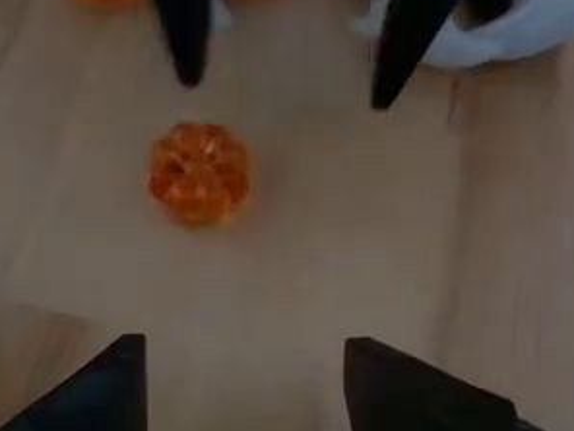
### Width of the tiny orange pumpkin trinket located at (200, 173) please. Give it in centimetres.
It measures about 2.3 centimetres.

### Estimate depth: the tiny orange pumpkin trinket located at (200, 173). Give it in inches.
Approximately 5.5 inches.

